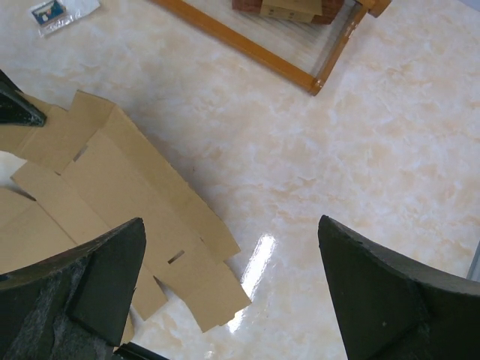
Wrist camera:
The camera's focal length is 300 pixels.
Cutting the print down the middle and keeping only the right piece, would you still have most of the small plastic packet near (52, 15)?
no
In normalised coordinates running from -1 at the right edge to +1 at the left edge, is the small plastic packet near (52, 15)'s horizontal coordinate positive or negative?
positive
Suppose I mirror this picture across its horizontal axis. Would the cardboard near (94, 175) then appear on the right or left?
left
